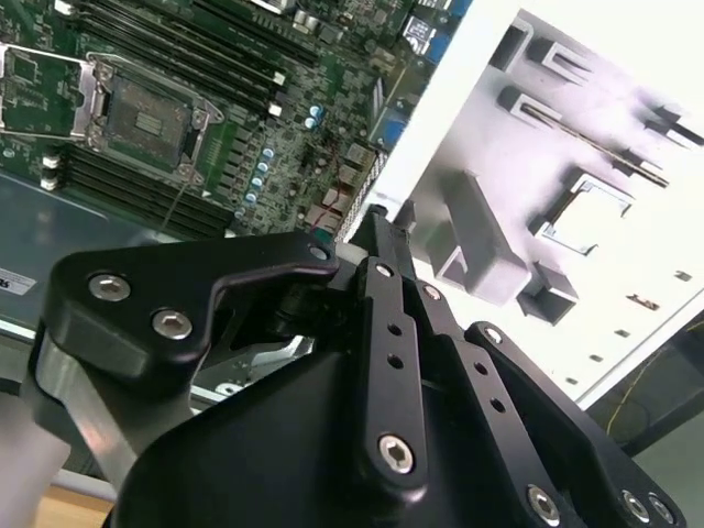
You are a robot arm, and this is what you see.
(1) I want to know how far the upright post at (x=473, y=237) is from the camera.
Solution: approximately 11 in
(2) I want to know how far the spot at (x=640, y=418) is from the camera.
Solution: approximately 67 in
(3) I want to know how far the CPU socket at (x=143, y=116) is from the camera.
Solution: approximately 13 in
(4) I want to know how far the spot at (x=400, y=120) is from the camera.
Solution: approximately 8 in
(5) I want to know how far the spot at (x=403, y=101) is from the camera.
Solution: approximately 8 in
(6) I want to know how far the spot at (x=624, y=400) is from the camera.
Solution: approximately 65 in
